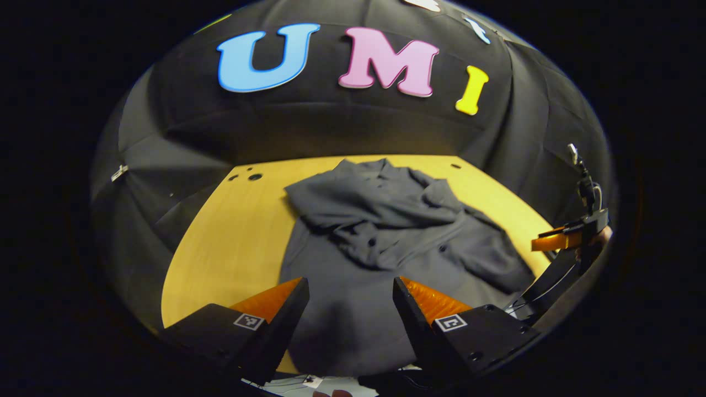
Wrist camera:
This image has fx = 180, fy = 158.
Say the depth of point (399, 330). Answer in a sentence.
=> Along the camera's viewing axis, point (399, 330) is 0.163m out.
Find the depth of point (385, 216). Answer in a sentence.
=> Point (385, 216) sits 0.298m from the camera.
distance from camera to point (381, 100)? Answer in a sentence.
=> The image puts point (381, 100) at a depth of 0.524m.
Could you estimate how far point (326, 199) is from the camera? Answer in a sentence.
=> Point (326, 199) appears at a camera distance of 0.352m.
Out of point (453, 259) and point (413, 97), which is closer in? Answer in a sentence.
=> In the comparison between point (453, 259) and point (413, 97), the closer to the camera is point (453, 259).
